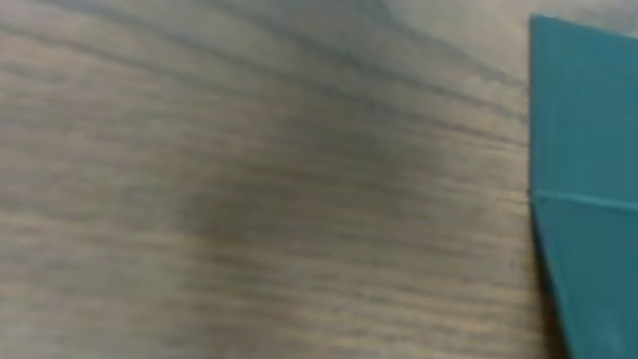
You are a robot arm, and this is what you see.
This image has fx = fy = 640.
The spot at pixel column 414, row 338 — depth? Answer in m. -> about 0.203 metres
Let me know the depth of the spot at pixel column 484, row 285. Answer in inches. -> about 8.3 inches
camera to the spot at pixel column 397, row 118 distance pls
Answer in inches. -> about 8.9 inches
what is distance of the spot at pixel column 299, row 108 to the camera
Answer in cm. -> about 22.2 centimetres
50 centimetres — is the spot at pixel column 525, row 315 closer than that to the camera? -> yes
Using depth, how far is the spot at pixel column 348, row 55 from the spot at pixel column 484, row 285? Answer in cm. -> about 9.5 centimetres
